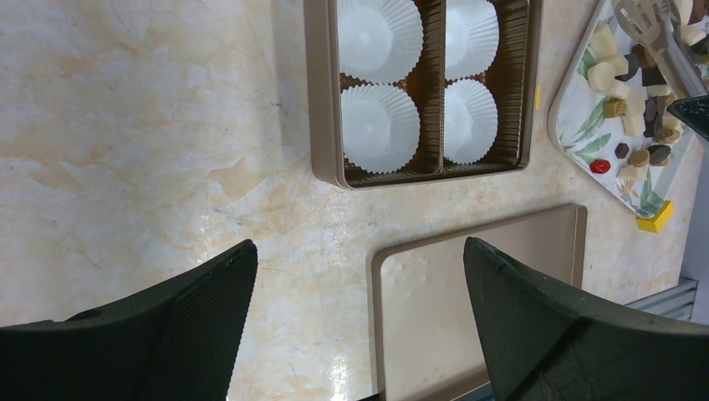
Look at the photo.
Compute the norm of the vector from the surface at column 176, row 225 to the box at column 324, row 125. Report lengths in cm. 13.5 centimetres
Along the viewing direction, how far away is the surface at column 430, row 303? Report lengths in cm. 39.8 centimetres
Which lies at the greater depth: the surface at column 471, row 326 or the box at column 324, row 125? the surface at column 471, row 326
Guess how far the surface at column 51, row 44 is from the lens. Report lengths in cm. 22.1 centimetres
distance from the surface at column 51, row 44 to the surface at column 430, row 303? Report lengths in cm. 38.4 centimetres
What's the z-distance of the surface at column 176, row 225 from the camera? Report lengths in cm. 27.2 centimetres
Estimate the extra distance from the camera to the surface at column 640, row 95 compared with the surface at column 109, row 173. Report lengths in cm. 21.1 centimetres
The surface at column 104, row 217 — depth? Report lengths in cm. 25.0 centimetres
